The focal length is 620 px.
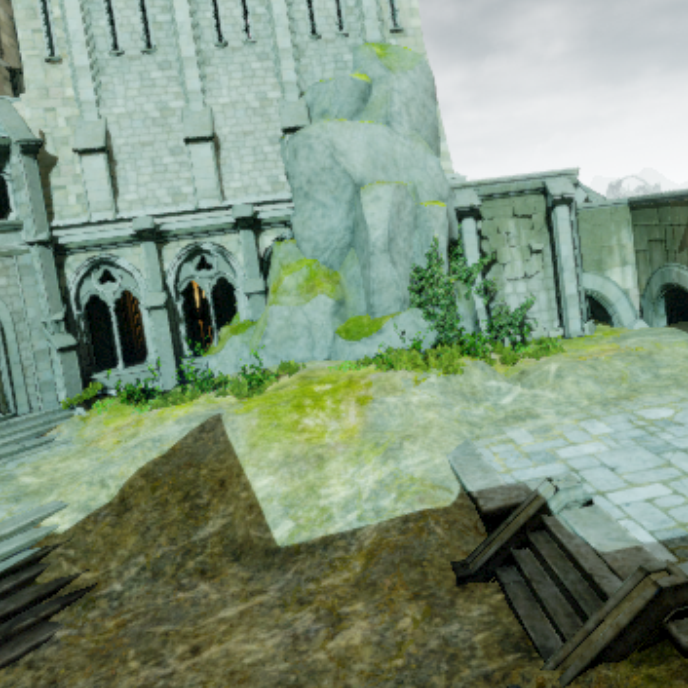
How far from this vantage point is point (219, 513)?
13617 millimetres

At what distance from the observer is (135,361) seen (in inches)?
1075

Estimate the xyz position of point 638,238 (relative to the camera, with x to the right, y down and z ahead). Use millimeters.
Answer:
(10985, -3946, 22035)

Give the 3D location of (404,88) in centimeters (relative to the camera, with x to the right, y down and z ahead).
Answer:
(206, -865, 2012)

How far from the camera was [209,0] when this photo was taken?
20.5 meters

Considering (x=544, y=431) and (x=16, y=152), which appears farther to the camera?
(x=16, y=152)

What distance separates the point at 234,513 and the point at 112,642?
321 cm

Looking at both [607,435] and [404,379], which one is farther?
[404,379]

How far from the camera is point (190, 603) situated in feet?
37.8

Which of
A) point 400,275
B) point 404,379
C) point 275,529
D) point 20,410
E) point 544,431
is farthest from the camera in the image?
point 20,410

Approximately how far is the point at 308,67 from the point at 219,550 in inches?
625

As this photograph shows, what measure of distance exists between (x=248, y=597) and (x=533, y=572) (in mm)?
4934

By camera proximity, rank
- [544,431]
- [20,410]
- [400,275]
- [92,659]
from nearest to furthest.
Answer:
[92,659], [544,431], [400,275], [20,410]

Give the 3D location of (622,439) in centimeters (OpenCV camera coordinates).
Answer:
(584, 195, 1282)

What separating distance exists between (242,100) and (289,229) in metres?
4.66

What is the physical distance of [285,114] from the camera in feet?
67.8

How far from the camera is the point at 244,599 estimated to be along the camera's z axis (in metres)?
11.5

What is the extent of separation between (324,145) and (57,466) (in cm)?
1181

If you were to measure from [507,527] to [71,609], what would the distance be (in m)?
7.67

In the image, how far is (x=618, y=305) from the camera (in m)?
22.6

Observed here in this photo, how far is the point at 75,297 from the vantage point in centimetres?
2176

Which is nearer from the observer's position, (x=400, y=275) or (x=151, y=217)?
(x=400, y=275)

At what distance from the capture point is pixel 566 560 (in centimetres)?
935
